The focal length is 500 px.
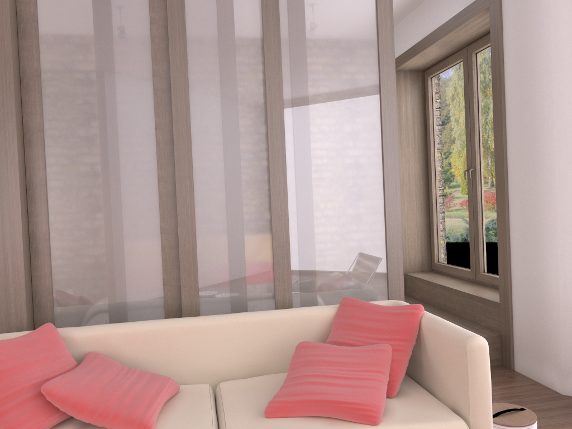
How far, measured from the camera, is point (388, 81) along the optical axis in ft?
9.83

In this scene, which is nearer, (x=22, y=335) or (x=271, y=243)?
(x=22, y=335)

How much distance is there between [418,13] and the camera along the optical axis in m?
4.96

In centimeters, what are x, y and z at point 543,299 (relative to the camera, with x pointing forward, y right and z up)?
(337, 176, -58)

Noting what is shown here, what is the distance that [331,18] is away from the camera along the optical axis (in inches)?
116

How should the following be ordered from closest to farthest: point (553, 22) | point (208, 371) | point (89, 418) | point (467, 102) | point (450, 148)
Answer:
point (89, 418)
point (208, 371)
point (553, 22)
point (467, 102)
point (450, 148)

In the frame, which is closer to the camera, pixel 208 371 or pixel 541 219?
pixel 208 371

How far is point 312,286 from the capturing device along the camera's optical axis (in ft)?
9.64

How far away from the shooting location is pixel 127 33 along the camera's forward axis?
281cm

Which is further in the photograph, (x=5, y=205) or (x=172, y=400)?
(x=5, y=205)

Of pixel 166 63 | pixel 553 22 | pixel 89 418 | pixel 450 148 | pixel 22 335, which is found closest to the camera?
pixel 89 418

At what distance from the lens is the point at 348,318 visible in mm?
2590

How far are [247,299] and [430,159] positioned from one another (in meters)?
3.39

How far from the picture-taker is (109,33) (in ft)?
9.17

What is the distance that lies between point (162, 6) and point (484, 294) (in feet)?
10.9

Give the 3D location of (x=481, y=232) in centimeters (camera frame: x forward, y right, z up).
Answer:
(466, 184, -17)

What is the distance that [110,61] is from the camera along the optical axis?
9.18 feet

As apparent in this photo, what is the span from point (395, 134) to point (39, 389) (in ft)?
7.51

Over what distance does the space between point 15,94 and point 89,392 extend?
1.61m

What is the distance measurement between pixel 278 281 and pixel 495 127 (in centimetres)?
214

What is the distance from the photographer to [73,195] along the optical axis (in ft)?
9.09

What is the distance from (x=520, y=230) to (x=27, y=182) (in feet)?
10.6

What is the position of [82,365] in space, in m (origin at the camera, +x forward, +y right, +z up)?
(2.27, -0.93, -0.69)
